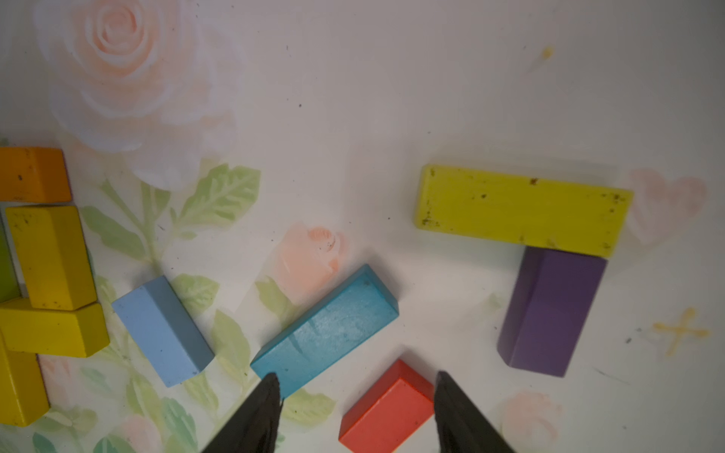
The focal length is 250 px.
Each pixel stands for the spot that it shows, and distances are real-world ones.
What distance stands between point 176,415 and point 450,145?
0.832ft

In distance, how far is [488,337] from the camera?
5.77 inches

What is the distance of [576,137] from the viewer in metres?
0.121

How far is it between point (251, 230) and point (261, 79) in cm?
7.5

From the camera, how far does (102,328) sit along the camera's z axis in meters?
0.173

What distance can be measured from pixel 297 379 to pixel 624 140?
0.670 ft

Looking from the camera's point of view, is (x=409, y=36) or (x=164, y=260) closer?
(x=409, y=36)

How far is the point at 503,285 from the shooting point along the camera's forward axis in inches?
5.46

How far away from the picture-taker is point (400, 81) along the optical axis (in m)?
0.124

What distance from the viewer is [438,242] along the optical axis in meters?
0.138

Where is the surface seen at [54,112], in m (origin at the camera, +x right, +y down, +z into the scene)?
(-0.174, -0.066, 0.146)

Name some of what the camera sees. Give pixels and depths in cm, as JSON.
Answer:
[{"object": "purple block", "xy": [549, 310], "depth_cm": 12.6}, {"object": "yellow-green block", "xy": [522, 209], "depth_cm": 11.7}]

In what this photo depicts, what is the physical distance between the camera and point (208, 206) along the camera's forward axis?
14.8 centimetres

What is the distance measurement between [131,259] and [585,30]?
269mm

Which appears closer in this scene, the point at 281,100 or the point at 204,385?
the point at 281,100

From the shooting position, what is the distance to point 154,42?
0.133 metres

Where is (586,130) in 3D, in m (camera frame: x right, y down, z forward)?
(0.109, -0.046, 0.120)

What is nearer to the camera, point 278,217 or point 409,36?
point 409,36
